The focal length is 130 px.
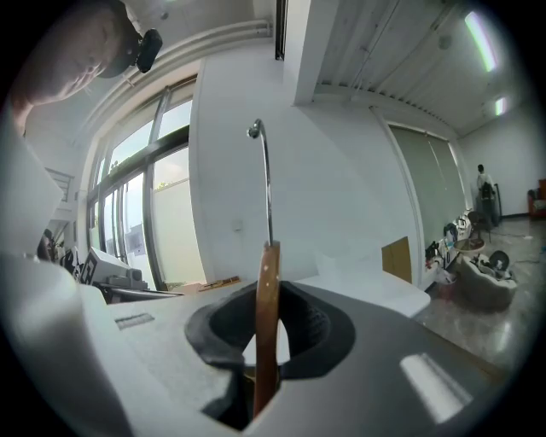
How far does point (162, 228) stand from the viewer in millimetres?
1356

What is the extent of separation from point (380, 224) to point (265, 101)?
1.795 metres

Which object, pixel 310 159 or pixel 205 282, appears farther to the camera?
pixel 310 159

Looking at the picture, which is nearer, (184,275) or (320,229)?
(320,229)

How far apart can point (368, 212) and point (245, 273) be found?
1.243 m

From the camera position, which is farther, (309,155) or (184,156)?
(184,156)

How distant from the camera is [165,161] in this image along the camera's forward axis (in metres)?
1.486

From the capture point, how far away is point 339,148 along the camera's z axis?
3.690ft

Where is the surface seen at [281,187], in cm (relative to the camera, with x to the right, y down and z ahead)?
(6.4, -26.1, 107.0)

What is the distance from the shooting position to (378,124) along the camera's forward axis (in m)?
1.205

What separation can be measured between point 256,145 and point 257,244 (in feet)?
2.949

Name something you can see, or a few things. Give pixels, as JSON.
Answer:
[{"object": "hook", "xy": [266, 172]}]

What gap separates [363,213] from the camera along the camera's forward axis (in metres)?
1.066

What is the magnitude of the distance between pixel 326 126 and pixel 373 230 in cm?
116.2

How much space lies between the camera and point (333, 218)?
1052mm

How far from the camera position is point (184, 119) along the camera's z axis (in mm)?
1503

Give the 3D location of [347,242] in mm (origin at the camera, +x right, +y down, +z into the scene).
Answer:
(652, 218, 1032)

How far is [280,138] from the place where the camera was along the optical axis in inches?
44.00
